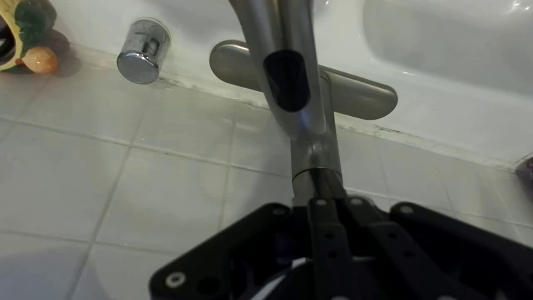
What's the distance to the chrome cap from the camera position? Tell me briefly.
I'd estimate 304 millimetres.
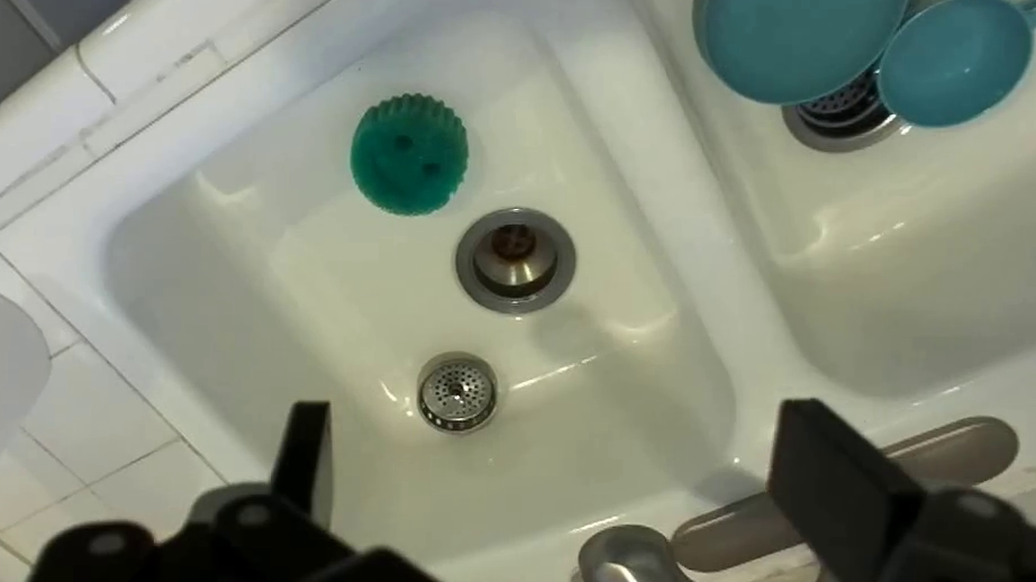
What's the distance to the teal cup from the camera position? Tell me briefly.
I'd estimate 619 millimetres.
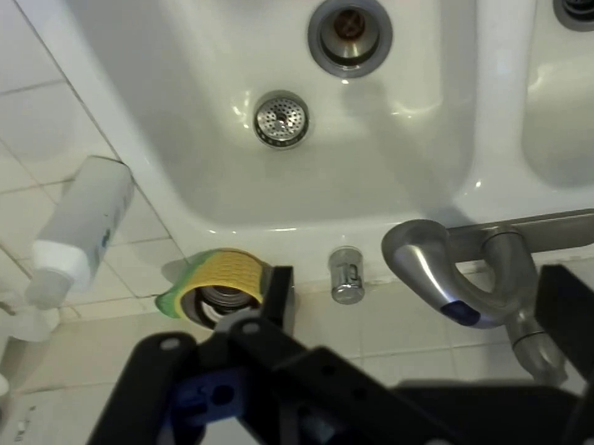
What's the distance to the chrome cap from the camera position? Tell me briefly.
I'd estimate 554 millimetres.
